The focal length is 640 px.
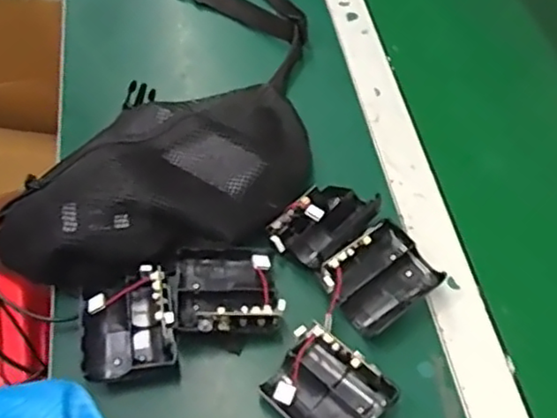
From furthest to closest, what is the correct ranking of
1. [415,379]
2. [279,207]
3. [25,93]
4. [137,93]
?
[25,93] → [137,93] → [279,207] → [415,379]

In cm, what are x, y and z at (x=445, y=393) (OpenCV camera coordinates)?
(12.1, 13.4, 48.6)

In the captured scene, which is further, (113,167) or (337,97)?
(337,97)

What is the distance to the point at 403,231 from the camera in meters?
0.538

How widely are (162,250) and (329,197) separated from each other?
0.501 ft

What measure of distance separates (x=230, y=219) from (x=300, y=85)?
0.199 m

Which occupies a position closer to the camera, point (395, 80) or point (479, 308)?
point (479, 308)

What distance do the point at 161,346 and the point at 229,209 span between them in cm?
11.5

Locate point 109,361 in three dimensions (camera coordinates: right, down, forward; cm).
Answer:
(-12.6, 11.3, 48.5)

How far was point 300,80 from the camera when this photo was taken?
2.132ft

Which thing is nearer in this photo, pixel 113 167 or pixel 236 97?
pixel 113 167

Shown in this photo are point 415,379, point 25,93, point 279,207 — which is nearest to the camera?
point 415,379

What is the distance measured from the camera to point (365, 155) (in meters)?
0.607

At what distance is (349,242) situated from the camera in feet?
1.663

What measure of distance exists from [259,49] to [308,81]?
75mm

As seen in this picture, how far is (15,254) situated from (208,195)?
0.162 metres

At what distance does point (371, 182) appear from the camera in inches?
23.32

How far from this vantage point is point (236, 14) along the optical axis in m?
0.729

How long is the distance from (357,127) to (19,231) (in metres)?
0.320

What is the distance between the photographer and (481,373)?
1.636ft

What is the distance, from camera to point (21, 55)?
1180mm

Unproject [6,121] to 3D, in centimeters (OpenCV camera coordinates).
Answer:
(-58.1, -18.8, 134.9)

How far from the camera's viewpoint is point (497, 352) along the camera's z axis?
511mm
